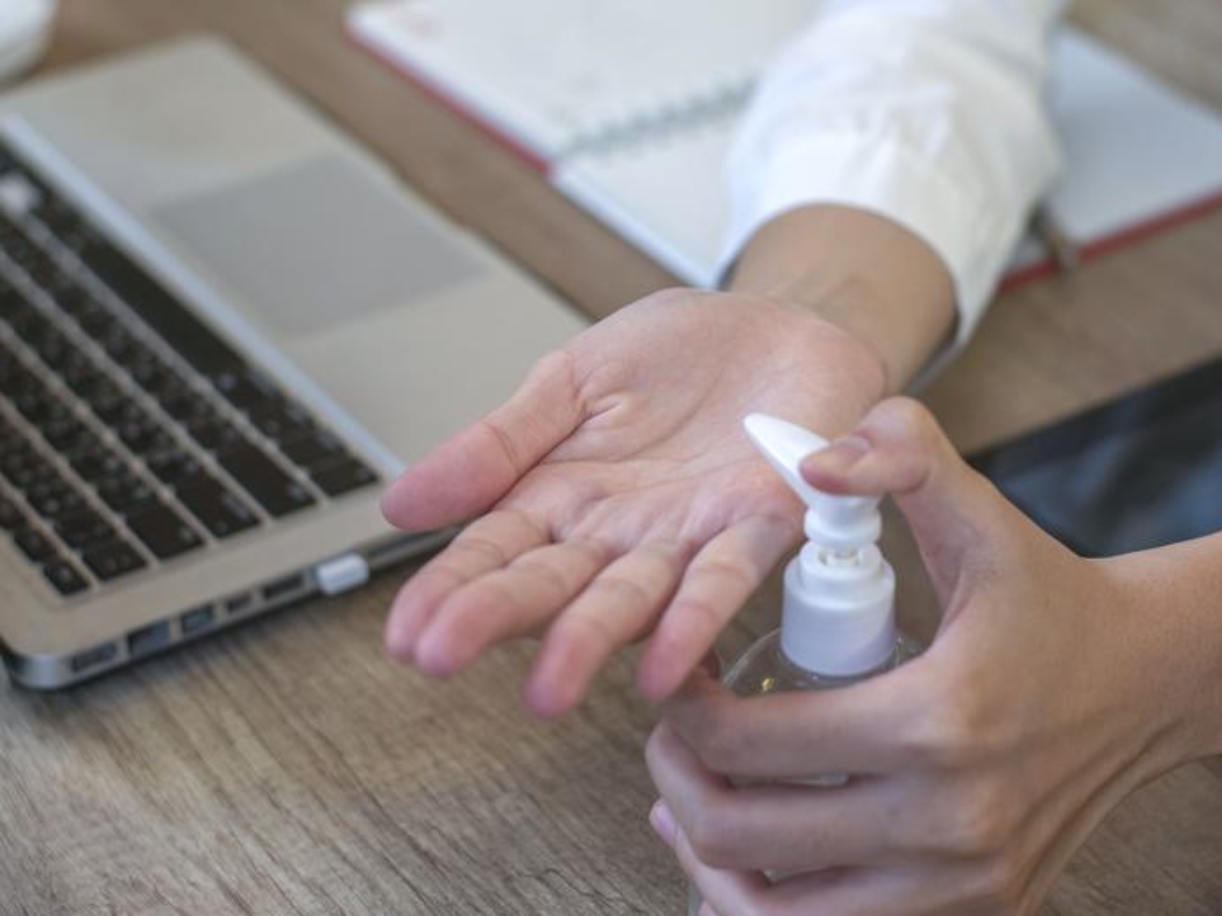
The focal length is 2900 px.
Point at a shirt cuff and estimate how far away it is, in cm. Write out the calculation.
Location: (892, 198)
Endpoints: (761, 163), (1005, 266)
Span in the image = √((1005 - 761)² + (266 - 163)²) = 265 px
Real span ≈ 8.8 cm
Distance from the camera = focal length × real span / span in the image = 2900 × 8.8 / 265 = 96.3 cm
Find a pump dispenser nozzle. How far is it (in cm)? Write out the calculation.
Location: (830, 566)
Endpoints: (787, 421), (860, 672)
Span in the image = √((860 - 787)² + (672 - 421)²) = 261 px
Real span ≈ 6.3 cm
Distance from the camera = focal length × real span / span in the image = 2900 × 6.3 / 261 = 70.0 cm
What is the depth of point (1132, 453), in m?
0.930
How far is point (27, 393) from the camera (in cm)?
92.2
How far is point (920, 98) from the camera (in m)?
1.003
